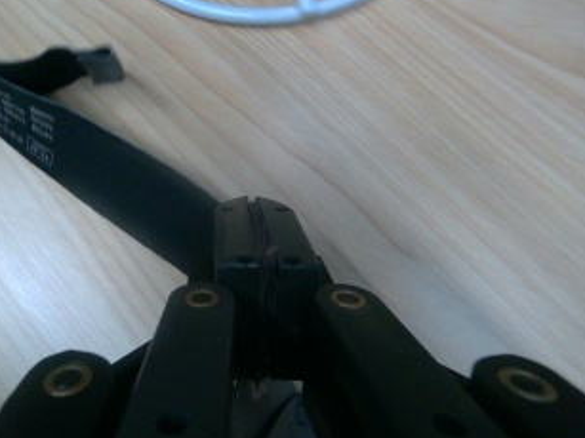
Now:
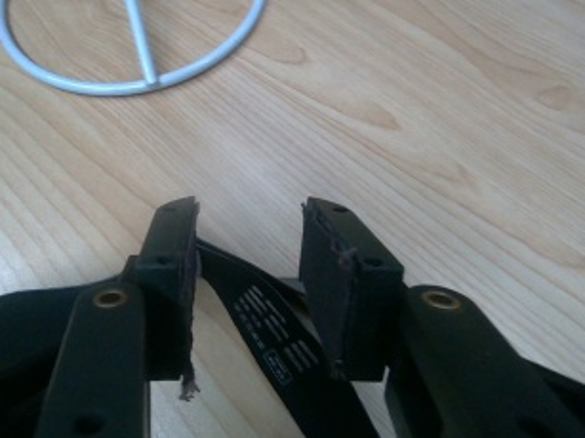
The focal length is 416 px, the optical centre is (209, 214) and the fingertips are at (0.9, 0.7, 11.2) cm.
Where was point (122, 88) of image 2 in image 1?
[263, 16]
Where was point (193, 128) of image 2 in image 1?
[355, 71]
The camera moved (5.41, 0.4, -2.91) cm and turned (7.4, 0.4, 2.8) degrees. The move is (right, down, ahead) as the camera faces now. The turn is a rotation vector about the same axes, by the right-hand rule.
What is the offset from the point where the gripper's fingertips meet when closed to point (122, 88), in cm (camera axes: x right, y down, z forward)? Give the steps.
Same point in image 1: (263, 16)
Lens distortion: small
With the camera's turn undone = (263, 16) rotated by (-7.4, -0.4, -2.8) degrees = (249, 76)
Disparity in x = 249 − 122 = 127 px
Pixels from centre = 249 − 209 = 40 px
Depth = (focal length × move right − pixels from centre × move ahead) ÷ disparity = (416 × 5.41 − 40 × (-2.91)) ÷ 127 = (2250.56 − (-116.4)) ÷ 127 = 2366.96 ÷ 127 = 18.6 cm
Right of the camera = (x − centre x) × depth ÷ focal length = (122 − 209) × 18.6 ÷ 416 = -3.9 cm
Down from the camera = (y − centre y) × depth ÷ focal length = (88 − 214) × 18.6 ÷ 416 = -5.6 cm
From the fingertips = (right, down, depth) − fingertips = (-3.9, -5.6, 18.6) − (0.9, 0.7, 11.2) = (-4.8, -6.3, 7.4) cm
Would closing now pinch that exact spot? no
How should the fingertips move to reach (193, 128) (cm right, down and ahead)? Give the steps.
Same point in image 1: (355, 71)
Lens distortion: small
With the camera's turn undone = (355, 71) rotated by (-7.4, -0.4, -2.8) degrees = (341, 123)
Disparity in x = 341 − 193 = 148 px
Pixels from centre = 341 − 209 = 132 px
Depth = (focal length × move right − pixels from centre × move ahead) ÷ disparity = (416 × 5.41 − 132 × (-2.91)) ÷ 148 = (2250.56 − (-384.12)) ÷ 148 = 2634.68 ÷ 148 = 17.8 cm
Right of the camera = (x − centre x) × depth ÷ focal length = (193 − 209) × 17.8 ÷ 416 = -0.7 cm
Down from the camera = (y − centre y) × depth ÷ focal length = (128 − 214) × 17.8 ÷ 416 = -3.7 cm
From the fingertips = (right, down, depth) − fingertips = (-0.7, -3.7, 17.8) − (0.9, 0.7, 11.2) = (-1.6, -4.4, 6.6) cm
Would closing now pinch that exact spot? no
